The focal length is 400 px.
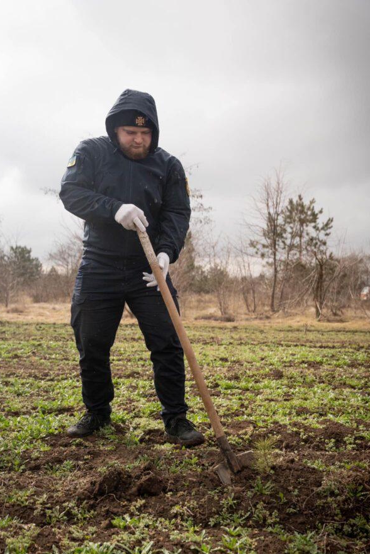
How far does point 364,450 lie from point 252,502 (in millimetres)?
1176

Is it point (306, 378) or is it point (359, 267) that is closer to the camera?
point (306, 378)

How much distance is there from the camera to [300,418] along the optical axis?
3.53 m

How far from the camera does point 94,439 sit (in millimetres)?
3099

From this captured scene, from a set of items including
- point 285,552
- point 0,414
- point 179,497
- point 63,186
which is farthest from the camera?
point 0,414

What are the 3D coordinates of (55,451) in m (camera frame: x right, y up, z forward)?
(-0.94, -1.26, 2.85)

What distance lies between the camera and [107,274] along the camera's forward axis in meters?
3.03

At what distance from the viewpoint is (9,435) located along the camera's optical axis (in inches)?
125

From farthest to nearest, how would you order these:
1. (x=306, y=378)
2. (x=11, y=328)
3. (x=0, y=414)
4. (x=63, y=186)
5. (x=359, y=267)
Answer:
(x=359, y=267) → (x=11, y=328) → (x=306, y=378) → (x=0, y=414) → (x=63, y=186)

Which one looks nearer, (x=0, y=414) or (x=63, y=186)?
(x=63, y=186)

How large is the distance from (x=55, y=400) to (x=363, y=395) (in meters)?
3.32

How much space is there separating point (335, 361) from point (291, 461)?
410 cm

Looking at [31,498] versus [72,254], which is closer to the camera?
[31,498]

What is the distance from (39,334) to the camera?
9633 mm

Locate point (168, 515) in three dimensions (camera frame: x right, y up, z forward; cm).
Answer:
(-8, -126, 207)

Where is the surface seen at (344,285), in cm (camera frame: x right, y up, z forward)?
(732, -39, 1834)

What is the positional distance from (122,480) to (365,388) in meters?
3.45

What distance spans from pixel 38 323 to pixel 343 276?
43.4 feet

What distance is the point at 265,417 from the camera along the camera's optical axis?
3.60 meters

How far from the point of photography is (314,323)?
15232 mm

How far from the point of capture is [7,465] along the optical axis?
2.64 m

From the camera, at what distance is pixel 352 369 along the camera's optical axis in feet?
18.8

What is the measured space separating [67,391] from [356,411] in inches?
121
